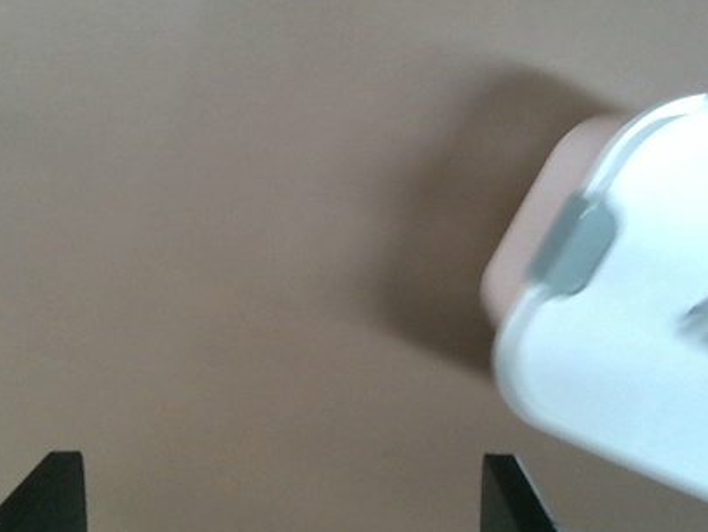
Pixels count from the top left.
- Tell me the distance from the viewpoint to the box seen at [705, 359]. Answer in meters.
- Maybe 0.382 meters.
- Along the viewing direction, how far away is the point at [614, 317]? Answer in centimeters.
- 36.9 centimeters from the camera.
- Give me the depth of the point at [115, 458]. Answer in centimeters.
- Looks like 56.0 centimeters.
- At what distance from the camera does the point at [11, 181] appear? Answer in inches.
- It's 19.0 inches away.
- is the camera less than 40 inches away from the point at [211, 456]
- Yep.
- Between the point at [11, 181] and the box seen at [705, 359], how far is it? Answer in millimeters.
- Estimated: 473 millimeters.
